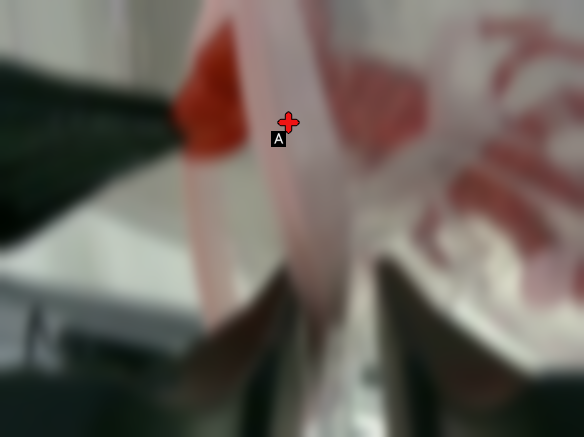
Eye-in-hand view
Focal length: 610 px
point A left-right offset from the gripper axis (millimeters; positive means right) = -12
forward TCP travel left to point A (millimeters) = 18
